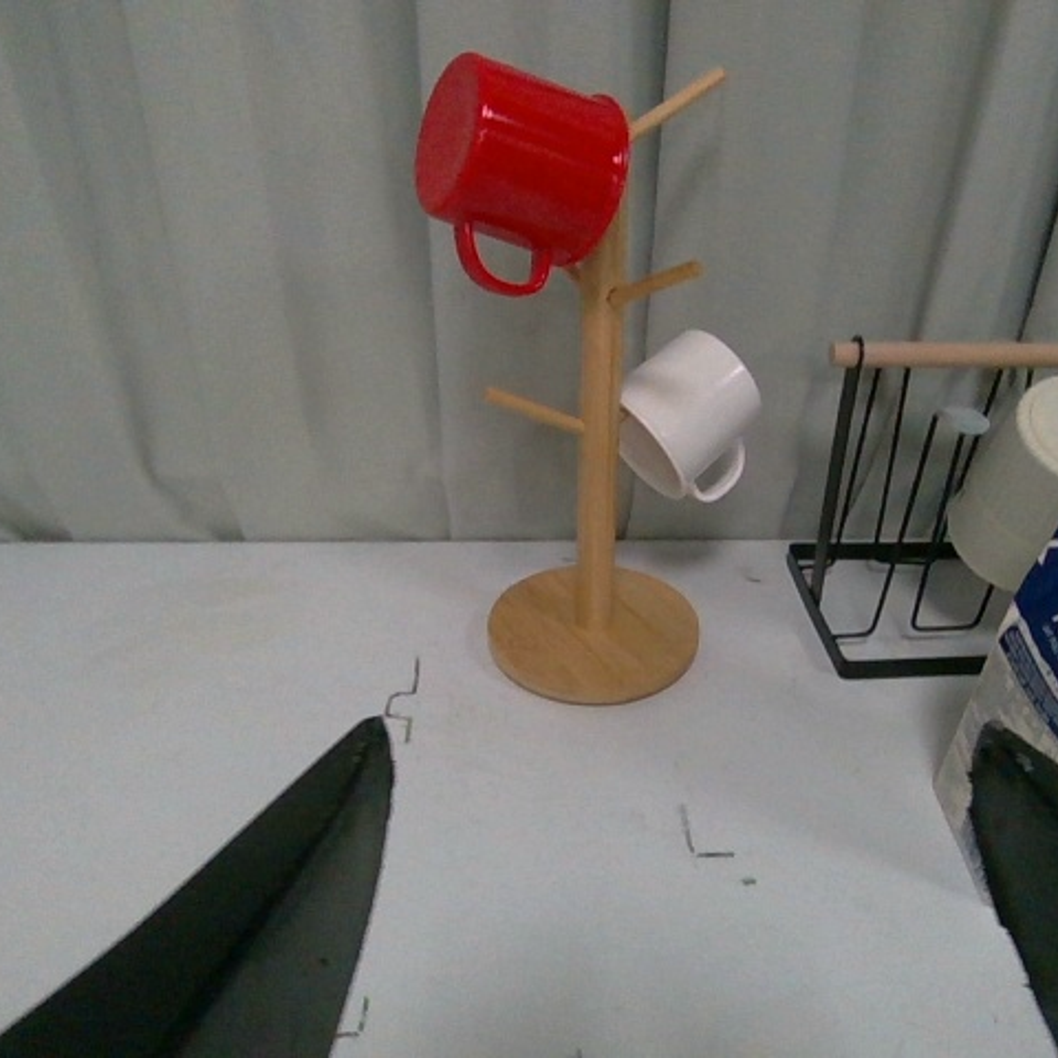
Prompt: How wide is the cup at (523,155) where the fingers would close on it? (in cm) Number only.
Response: 8.8

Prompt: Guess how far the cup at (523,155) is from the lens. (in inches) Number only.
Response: 13.5

